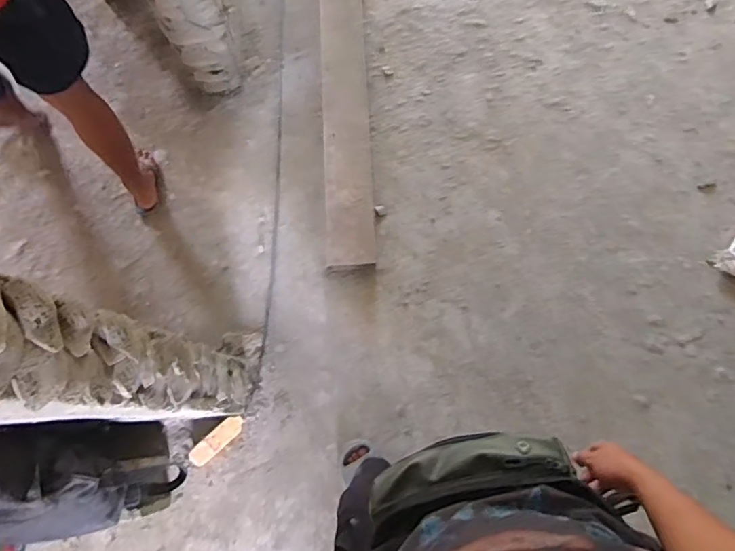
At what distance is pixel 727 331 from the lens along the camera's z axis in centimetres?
154.9

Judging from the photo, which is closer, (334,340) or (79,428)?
(79,428)

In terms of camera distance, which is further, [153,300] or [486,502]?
[153,300]

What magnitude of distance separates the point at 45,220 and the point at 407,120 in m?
1.25

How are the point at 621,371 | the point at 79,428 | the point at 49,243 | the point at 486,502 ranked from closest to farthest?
the point at 486,502, the point at 79,428, the point at 621,371, the point at 49,243

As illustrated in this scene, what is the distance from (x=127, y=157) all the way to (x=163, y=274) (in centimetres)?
37.3

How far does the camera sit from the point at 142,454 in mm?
1450

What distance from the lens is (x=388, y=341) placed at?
1560 mm

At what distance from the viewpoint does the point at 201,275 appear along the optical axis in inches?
65.74

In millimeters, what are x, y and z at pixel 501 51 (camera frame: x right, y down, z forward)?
(461, -770, 1820)

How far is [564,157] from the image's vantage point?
176.4 cm

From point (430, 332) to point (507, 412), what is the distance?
30.7 cm

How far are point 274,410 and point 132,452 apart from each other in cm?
38.9

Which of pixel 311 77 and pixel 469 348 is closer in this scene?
pixel 469 348

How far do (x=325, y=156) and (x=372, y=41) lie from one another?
515mm

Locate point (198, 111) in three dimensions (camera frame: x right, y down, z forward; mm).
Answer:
(-583, -565, 1830)

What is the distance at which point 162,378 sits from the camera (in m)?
1.00

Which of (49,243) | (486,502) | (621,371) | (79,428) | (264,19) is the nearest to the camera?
(486,502)

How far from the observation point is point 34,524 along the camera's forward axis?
1.13 metres

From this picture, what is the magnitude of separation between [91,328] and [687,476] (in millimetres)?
1548

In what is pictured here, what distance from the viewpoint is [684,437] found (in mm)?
1495

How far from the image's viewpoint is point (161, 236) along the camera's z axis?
172.2 centimetres

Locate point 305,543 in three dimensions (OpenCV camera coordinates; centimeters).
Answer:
(-17.6, 75.7, 149.9)
